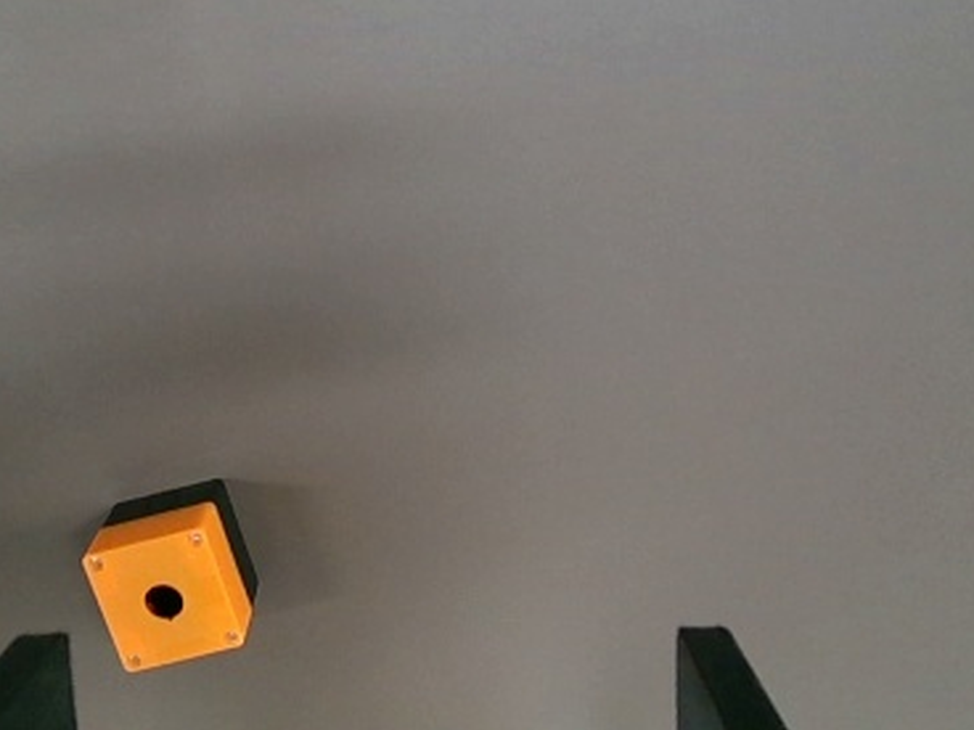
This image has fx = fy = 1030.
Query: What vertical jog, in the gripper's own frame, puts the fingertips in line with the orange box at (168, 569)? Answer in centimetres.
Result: The gripper should go 15.3 centimetres down.
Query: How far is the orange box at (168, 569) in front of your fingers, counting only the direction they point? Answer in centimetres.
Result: 39.3 centimetres along the approach axis.
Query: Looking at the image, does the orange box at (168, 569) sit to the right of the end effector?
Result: No.
